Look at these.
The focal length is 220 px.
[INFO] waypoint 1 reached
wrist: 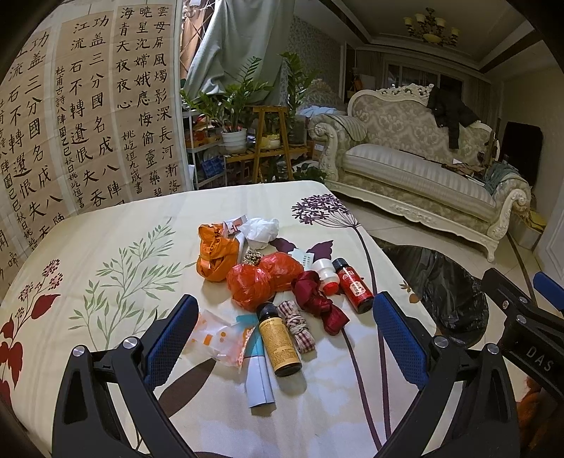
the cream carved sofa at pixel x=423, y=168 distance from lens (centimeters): 125.6
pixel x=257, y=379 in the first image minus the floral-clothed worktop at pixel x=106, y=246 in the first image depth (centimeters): -14.4
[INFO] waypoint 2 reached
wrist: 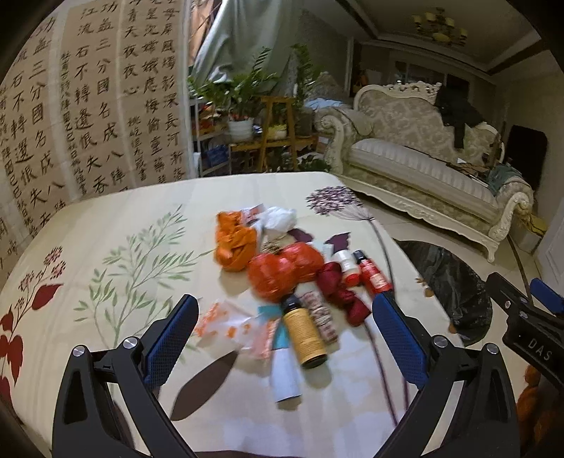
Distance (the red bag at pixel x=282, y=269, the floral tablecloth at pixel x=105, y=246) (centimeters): 29.1
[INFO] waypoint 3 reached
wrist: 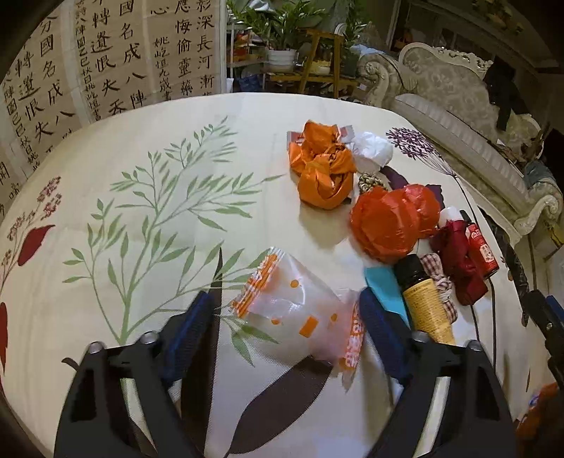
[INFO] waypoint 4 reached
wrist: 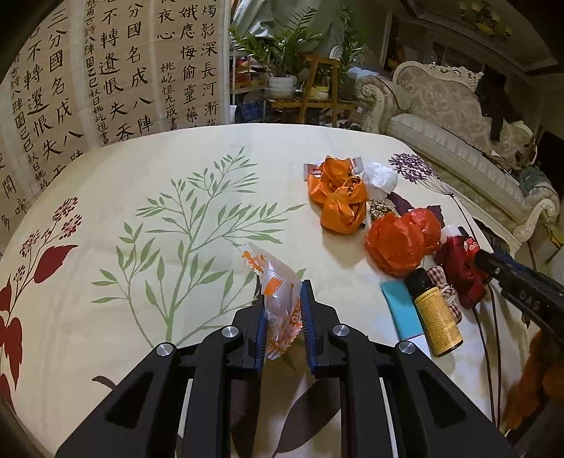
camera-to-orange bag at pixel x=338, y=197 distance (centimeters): 16.8
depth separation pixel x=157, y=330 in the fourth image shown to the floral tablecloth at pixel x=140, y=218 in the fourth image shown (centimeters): 6.8
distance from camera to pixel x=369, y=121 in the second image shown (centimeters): 177.3
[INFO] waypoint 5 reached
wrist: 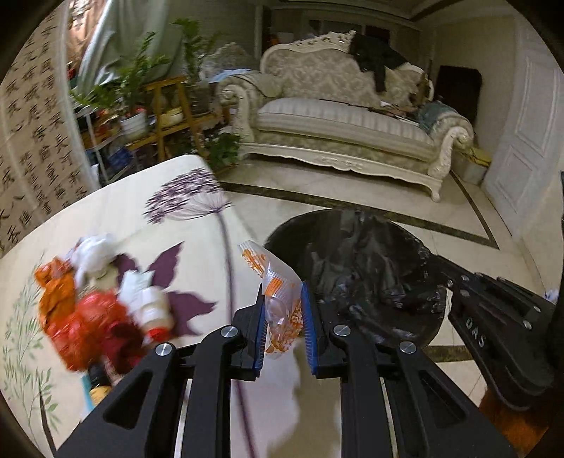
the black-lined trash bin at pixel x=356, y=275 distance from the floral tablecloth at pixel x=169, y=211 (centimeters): 29.9
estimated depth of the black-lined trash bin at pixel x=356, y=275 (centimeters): 34.5
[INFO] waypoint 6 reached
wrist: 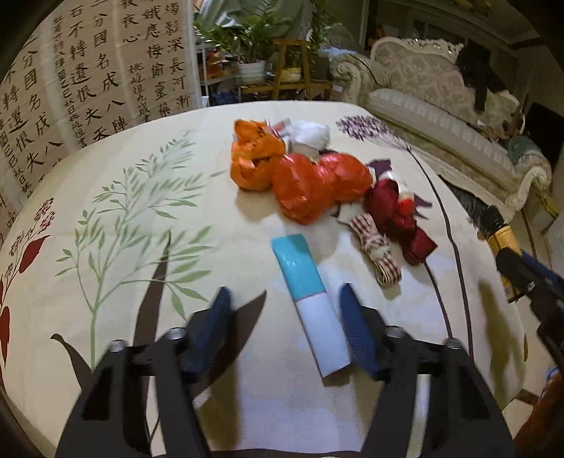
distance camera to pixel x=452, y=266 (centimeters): 14.0
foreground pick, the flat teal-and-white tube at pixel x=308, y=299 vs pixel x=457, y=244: flat teal-and-white tube at pixel x=308, y=299
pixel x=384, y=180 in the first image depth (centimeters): 141.6
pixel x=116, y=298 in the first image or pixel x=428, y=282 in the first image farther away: pixel x=428, y=282 in the first image
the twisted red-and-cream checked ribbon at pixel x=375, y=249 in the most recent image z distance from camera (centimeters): 13.5
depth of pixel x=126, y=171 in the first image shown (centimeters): 74.6
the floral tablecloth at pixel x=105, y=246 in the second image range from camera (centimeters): 25.9
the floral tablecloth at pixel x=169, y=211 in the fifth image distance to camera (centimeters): 23.8
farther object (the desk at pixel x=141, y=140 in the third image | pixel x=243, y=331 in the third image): desk at pixel x=141, y=140 in the third image
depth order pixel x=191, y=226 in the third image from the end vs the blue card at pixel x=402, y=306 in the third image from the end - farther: pixel x=191, y=226 in the third image from the end
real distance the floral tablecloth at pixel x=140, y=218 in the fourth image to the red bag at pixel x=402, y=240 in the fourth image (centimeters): 23.8
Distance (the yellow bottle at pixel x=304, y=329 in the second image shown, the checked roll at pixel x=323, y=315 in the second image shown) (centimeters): 2.6
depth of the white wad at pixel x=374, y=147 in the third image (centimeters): 17.9
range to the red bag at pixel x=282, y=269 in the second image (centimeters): 20.4
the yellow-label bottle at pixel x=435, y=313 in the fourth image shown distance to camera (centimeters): 12.0
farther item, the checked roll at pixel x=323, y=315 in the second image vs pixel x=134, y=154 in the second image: pixel x=134, y=154 in the second image
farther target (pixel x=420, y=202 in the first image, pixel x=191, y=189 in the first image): pixel x=420, y=202 in the first image
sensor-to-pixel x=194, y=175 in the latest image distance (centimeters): 20.5
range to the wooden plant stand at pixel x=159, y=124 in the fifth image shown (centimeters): 87.8
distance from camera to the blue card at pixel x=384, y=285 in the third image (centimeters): 13.0
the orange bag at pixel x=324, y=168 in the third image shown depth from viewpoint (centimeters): 14.1
